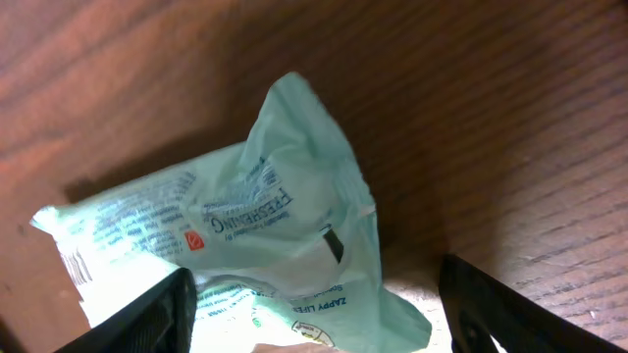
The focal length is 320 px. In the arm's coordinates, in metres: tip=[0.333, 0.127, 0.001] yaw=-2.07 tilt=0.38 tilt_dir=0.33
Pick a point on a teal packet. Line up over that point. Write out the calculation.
Teal packet: at (253, 215)
Spot straight below the gripper: (310, 291)
Error right in the image: about -0.014 m
Error up in the image: about 0.025 m
Image right, in the arm's axes = (cos(yaw), sin(yaw)) = (cos(-2.07), sin(-2.07)) = (-0.479, -0.878)
Image up, in the arm's axes = (-sin(yaw), cos(yaw)) = (0.878, -0.479)
Move = error right * image right + error up * image up = -0.014 * (-0.479, -0.878) + 0.025 * (0.878, -0.479) = (0.029, 0.000) m
New position = tip + move = (0.333, 0.127) + (0.029, 0.000) = (0.362, 0.127) m
Distance to move = sqrt(0.029^2 + 0.000^2) = 0.029 m
Lined up before the move (within 0.02 m)? 0.029 >= 0.02, so no
